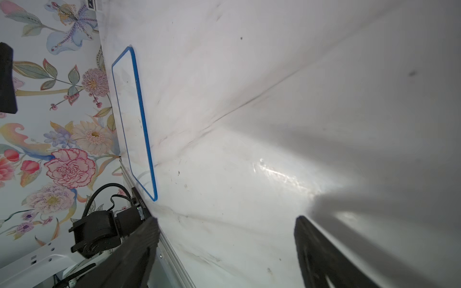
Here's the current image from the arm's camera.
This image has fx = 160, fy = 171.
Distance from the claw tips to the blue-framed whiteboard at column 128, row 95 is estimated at 38.1 cm.
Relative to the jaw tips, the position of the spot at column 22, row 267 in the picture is lower.
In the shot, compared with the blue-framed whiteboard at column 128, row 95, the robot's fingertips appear lower.
